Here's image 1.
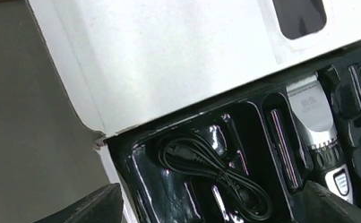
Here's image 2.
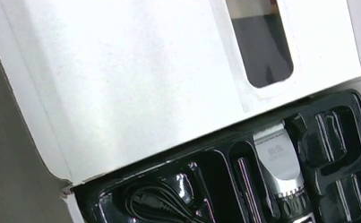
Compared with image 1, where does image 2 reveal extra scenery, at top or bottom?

top

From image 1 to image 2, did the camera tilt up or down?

up

